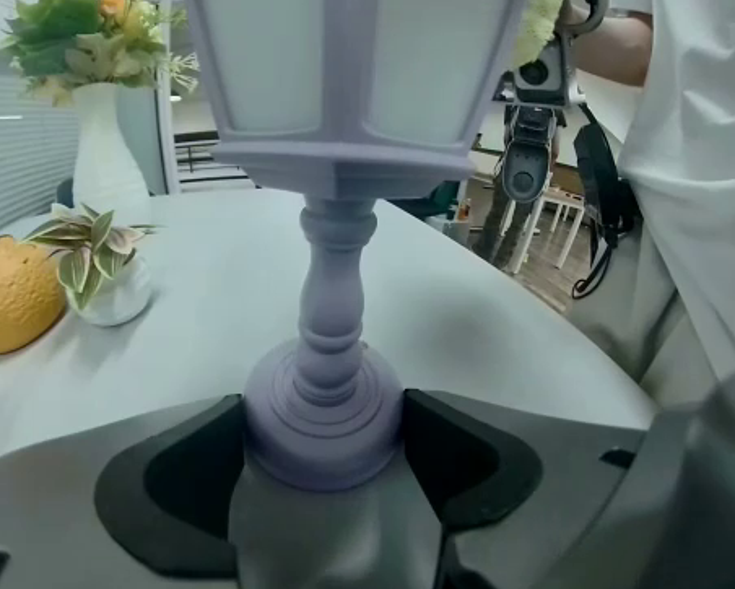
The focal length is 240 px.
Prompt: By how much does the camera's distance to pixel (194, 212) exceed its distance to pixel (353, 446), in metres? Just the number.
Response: 0.25

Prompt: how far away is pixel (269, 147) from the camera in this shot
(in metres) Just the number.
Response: 0.03

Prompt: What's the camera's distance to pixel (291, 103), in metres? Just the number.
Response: 0.03

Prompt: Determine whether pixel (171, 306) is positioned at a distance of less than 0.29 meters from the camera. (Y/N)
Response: Y.

